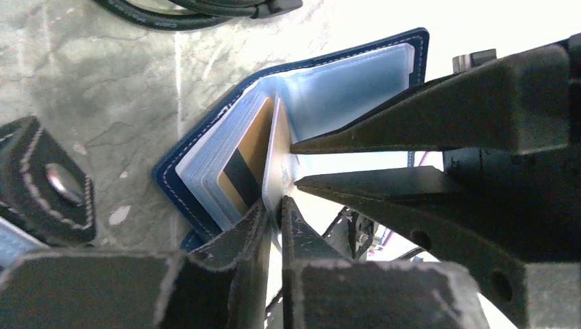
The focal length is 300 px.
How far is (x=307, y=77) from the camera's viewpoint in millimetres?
150

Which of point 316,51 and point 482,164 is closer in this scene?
point 482,164

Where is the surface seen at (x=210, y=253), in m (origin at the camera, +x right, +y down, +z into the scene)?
(-0.021, 0.023, 0.078)

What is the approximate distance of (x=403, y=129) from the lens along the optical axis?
0.10 meters

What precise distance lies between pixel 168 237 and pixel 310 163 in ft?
0.34

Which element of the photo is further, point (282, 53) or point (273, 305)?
point (273, 305)

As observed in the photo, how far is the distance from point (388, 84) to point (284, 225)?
0.09 metres

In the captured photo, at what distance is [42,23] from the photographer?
79 mm

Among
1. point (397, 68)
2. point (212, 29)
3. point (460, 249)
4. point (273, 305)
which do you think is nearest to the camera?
point (460, 249)

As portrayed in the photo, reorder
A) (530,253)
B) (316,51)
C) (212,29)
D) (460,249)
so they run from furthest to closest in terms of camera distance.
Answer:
(316,51) → (212,29) → (460,249) → (530,253)

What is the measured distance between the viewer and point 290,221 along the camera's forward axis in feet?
0.35

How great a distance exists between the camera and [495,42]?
0.47m

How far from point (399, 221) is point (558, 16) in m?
0.51

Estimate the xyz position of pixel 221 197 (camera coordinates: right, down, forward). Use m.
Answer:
(-0.028, 0.013, 0.122)

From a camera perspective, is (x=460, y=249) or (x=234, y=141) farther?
(x=234, y=141)

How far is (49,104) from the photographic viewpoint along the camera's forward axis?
0.277 ft

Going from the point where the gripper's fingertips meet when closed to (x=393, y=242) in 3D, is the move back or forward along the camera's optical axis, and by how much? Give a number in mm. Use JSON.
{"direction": "forward", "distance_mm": 341}

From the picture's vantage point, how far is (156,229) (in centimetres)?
12.4

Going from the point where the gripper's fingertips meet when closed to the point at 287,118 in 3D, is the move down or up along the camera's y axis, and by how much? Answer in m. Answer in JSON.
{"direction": "up", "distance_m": 0.043}

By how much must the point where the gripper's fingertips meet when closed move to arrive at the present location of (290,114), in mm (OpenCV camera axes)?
(6, -45, 12)

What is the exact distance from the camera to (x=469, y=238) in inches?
3.44

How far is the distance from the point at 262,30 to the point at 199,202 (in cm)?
8.9

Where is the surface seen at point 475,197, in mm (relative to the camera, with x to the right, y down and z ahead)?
(70, 12, 111)

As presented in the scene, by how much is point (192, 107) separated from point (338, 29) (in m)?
0.13

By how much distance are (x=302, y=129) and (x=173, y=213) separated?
0.08 metres

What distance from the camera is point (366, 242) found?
0.36m

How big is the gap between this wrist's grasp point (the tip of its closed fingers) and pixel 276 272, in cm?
9.0
